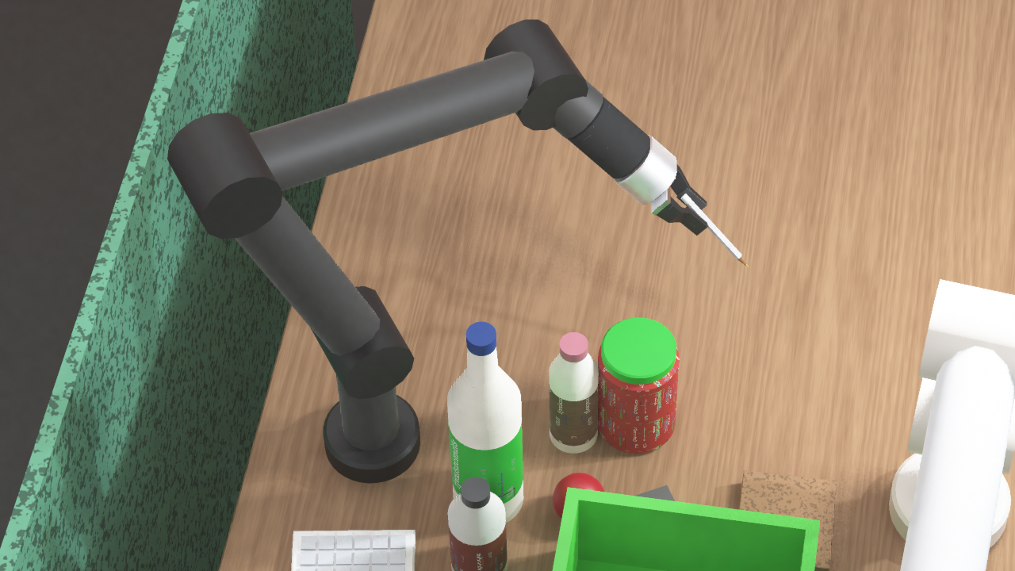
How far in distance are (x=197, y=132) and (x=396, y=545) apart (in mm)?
583

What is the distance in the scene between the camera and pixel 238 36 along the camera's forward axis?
10.996 feet

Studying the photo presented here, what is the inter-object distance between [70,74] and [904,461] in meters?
2.079

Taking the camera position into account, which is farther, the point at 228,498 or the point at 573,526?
the point at 228,498

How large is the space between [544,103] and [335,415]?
0.424m

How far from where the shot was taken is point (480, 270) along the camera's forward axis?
3.037 meters

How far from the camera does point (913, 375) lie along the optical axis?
293.8cm

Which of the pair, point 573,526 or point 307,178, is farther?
point 573,526

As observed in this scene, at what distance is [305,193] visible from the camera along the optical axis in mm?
3910

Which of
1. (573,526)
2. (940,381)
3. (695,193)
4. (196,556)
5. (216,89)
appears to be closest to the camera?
(940,381)

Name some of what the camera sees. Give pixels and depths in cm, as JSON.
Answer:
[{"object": "bottle", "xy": [573, 396], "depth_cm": 279.5}, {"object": "jar", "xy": [637, 385], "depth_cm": 277.8}]

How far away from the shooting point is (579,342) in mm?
2766

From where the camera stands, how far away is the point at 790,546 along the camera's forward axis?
106.71 inches

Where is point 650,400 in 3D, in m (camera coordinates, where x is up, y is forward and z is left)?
(-0.122, 2.797, -0.152)

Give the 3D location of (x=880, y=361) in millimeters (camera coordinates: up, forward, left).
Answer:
(-85, 2950, -417)

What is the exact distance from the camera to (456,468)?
2767 millimetres

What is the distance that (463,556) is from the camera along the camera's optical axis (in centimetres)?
273.6

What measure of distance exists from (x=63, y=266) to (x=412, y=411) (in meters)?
1.480
